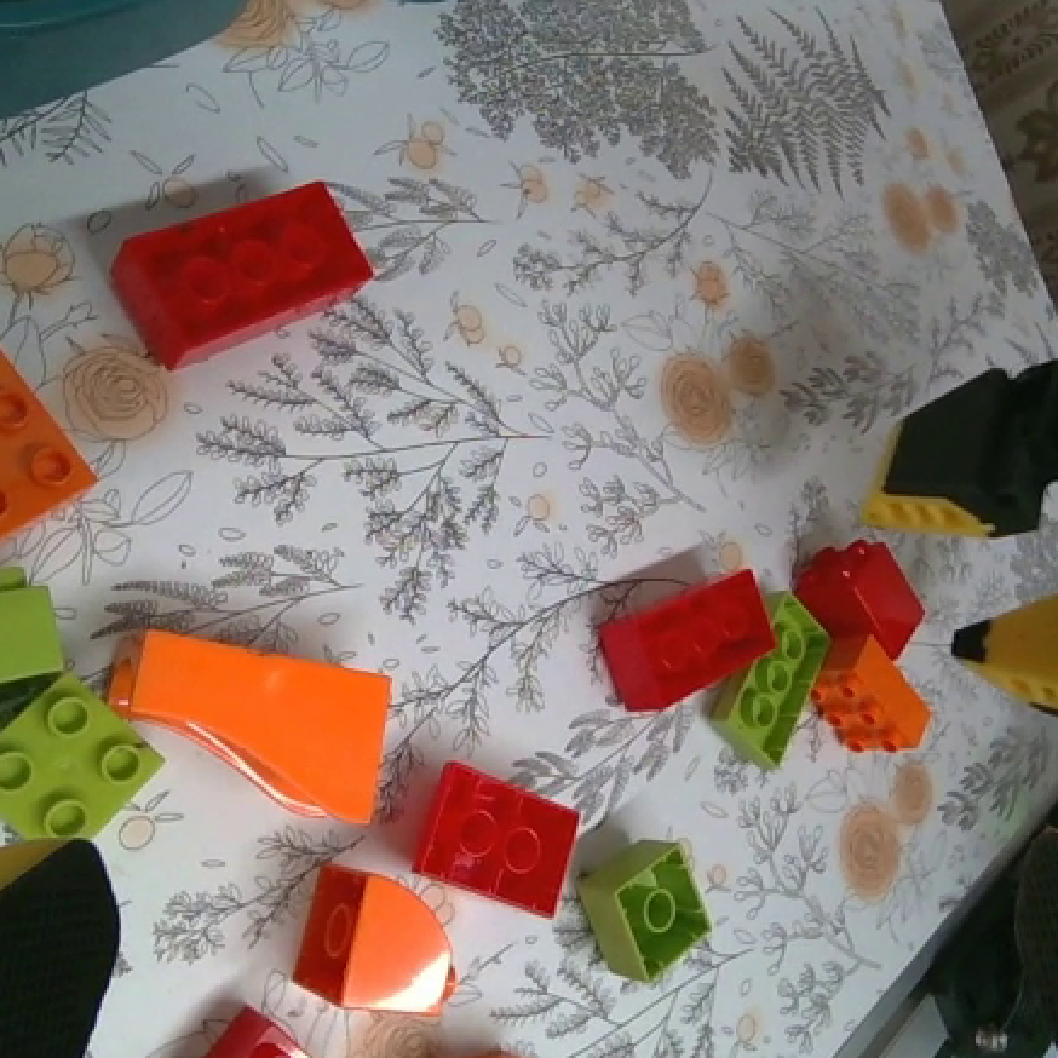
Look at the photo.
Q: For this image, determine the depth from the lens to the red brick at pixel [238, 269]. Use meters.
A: roughly 0.256 m
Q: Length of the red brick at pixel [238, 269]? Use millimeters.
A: roughly 66 mm
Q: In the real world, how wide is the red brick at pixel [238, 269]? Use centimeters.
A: roughly 3.4 cm
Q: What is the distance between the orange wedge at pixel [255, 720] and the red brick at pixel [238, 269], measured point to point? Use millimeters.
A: roughly 121 mm
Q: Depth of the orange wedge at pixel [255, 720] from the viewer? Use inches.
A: roughly 8.9 in
